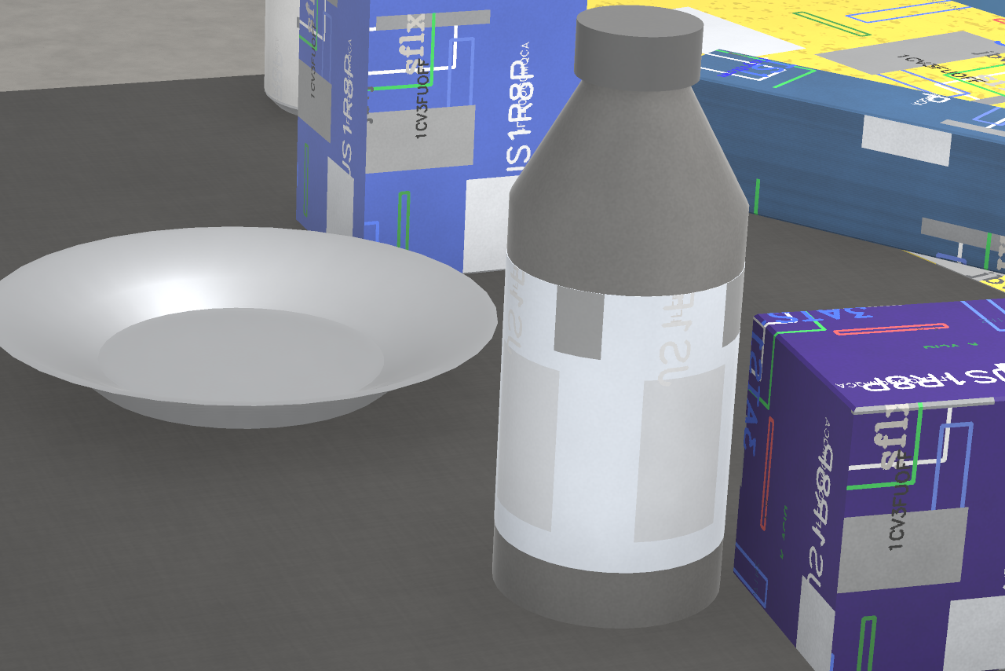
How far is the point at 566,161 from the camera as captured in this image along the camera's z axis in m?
0.658

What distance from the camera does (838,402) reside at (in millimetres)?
643

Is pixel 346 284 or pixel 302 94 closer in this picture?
pixel 346 284

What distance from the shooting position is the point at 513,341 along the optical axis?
0.677 m

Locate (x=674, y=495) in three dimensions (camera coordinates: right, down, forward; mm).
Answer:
(41, 39, 676)

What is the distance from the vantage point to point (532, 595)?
69.0 cm

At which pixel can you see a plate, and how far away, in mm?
[242, 322], 860 mm

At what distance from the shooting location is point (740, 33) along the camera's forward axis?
1232mm

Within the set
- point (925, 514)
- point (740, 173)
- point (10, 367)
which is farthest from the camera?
point (740, 173)

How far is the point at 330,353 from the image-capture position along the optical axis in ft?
2.753

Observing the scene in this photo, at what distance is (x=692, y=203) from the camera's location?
0.654 metres

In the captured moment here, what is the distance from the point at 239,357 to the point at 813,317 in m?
0.211

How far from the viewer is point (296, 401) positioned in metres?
0.762

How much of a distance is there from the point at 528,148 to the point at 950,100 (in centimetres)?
16.0

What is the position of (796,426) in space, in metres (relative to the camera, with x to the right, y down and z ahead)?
(0.070, 0.022, 0.669)

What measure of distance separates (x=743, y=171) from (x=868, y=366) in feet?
1.103

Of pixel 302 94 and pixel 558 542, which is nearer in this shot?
pixel 558 542

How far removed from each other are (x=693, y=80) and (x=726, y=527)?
0.140 m
